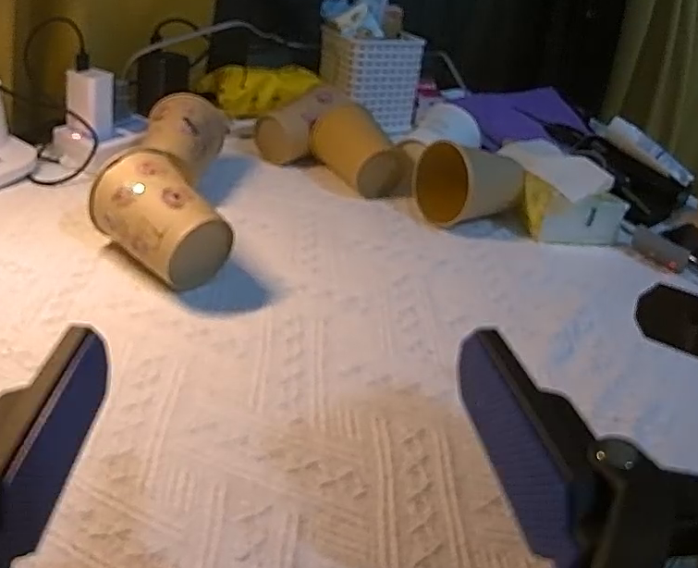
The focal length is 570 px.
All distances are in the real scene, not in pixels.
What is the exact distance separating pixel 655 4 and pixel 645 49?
10.1 centimetres

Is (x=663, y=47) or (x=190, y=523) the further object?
(x=663, y=47)

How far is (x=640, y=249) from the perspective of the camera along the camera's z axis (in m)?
0.481

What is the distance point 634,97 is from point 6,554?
1.289 metres

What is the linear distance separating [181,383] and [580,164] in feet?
1.272

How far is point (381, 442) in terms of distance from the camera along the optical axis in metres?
0.278

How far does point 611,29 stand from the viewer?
1037mm

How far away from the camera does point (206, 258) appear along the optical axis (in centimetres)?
34.7

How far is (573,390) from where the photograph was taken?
328mm

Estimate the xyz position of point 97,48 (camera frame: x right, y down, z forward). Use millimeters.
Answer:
(-244, -226, 480)

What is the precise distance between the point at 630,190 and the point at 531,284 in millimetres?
259

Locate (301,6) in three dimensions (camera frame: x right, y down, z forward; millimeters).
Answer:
(-59, -375, 705)

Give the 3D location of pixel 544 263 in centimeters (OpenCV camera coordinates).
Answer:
(16.3, -1.3, 45.4)

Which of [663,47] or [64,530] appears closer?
[64,530]

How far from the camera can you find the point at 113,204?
339 mm

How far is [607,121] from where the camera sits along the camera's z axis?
1.122m

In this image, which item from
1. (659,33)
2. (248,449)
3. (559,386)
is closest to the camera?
(248,449)

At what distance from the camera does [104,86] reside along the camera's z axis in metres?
0.457

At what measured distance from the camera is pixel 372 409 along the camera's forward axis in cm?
29.7

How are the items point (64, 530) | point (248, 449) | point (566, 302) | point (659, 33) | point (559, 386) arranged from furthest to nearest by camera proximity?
point (659, 33) → point (566, 302) → point (559, 386) → point (248, 449) → point (64, 530)

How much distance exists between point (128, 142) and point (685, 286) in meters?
0.525

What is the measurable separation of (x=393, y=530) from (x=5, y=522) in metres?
0.199

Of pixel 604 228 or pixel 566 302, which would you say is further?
pixel 604 228
